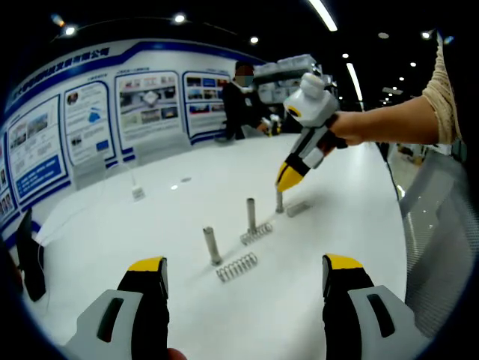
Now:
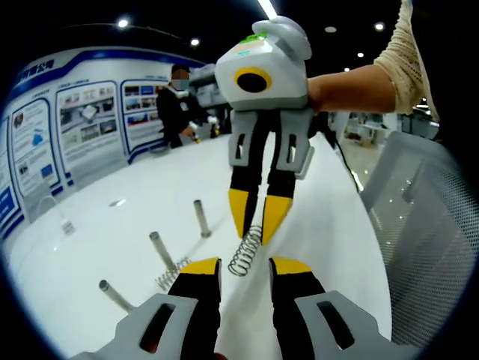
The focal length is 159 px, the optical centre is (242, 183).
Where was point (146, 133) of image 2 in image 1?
[207, 122]
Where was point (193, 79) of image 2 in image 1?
[256, 75]
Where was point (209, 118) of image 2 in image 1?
[272, 116]
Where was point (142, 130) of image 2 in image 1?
[204, 120]
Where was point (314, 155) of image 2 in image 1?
[367, 165]
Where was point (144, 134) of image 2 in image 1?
[206, 123]
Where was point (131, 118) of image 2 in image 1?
[193, 107]
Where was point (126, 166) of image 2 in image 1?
[190, 150]
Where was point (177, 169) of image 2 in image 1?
[244, 159]
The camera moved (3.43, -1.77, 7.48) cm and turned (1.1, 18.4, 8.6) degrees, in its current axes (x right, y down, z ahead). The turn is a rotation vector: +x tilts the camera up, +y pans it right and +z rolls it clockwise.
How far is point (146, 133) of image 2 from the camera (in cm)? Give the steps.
In image 1: (207, 122)
Lens distortion: too large to triangulate
Estimated depth ~ 198.1 cm
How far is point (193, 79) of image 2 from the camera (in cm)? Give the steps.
In image 1: (256, 75)
Lens distortion: too large to triangulate
Estimated depth ~ 228.7 cm
